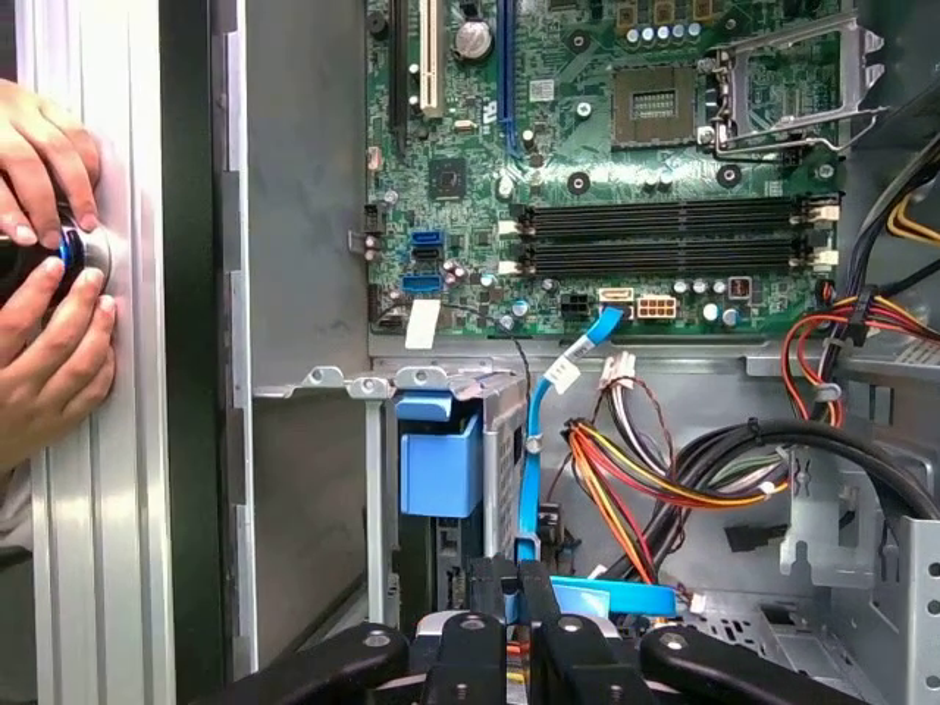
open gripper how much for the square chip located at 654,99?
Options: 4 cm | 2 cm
4 cm
